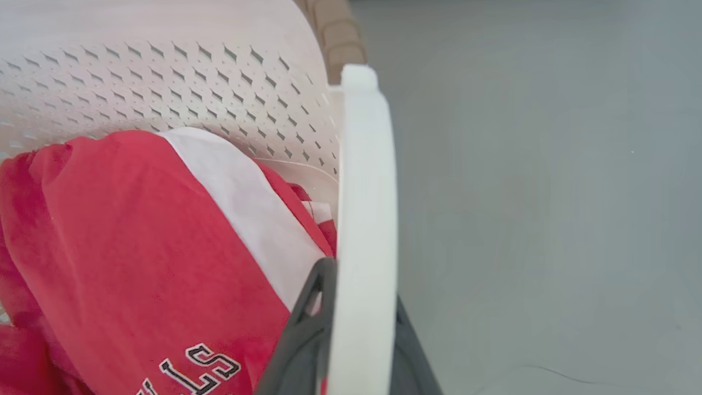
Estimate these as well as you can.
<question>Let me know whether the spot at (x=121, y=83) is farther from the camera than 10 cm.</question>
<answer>yes</answer>
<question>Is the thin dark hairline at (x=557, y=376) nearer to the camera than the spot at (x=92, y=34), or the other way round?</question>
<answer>the spot at (x=92, y=34)</answer>
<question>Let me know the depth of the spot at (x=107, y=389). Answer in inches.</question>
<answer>6.4 in</answer>
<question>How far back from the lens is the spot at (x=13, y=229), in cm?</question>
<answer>18.7 cm</answer>
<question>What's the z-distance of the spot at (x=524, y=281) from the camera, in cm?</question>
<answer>20.9 cm</answer>
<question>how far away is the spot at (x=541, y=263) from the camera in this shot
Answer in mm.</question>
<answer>209 mm</answer>
